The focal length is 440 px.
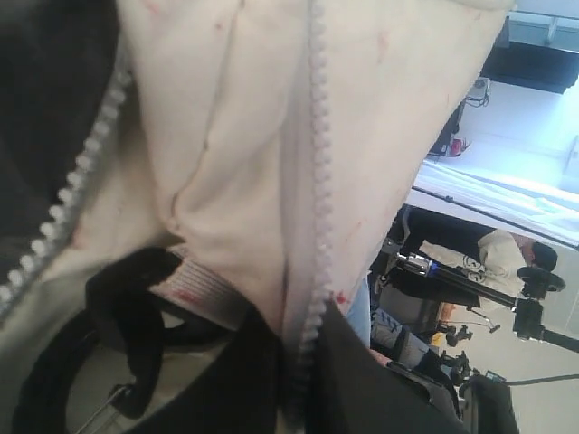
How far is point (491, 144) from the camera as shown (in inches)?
158.61

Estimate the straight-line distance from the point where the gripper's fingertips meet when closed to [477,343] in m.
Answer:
3.327

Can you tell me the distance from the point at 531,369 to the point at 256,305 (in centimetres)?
330.7

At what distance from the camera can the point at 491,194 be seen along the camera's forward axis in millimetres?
2744

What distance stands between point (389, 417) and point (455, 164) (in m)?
3.917

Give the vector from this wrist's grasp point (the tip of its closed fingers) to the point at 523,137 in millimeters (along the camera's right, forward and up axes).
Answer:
(2097, 3902, 554)

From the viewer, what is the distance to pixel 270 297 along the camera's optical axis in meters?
0.103

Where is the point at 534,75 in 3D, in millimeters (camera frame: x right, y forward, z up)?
(2029, 3719, 999)

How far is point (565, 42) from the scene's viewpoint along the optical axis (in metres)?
3.556

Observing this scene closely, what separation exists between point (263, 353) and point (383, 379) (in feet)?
0.071

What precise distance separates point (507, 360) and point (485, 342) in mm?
165

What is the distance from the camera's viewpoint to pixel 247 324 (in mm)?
94

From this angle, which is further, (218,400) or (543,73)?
(543,73)

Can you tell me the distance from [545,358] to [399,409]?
3.315 m

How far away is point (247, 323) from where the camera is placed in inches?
3.73

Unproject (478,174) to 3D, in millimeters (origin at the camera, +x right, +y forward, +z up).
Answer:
(1505, 3561, 169)

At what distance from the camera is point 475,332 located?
303.0 cm

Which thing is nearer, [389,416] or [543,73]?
[389,416]

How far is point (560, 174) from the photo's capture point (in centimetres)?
377.0

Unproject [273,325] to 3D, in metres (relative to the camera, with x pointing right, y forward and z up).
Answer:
(-0.003, 0.094, -0.027)

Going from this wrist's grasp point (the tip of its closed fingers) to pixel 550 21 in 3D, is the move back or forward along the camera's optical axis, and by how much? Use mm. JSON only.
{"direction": "forward", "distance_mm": 3326}

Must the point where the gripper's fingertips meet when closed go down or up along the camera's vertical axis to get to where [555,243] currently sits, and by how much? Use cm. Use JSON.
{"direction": "down", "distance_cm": 20.3}

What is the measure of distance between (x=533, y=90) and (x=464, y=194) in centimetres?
199.8

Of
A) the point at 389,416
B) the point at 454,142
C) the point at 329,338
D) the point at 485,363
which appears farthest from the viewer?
the point at 454,142

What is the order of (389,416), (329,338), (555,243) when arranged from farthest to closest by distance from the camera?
(555,243), (329,338), (389,416)

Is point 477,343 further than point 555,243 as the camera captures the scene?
Yes

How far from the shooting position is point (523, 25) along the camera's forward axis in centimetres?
358.0
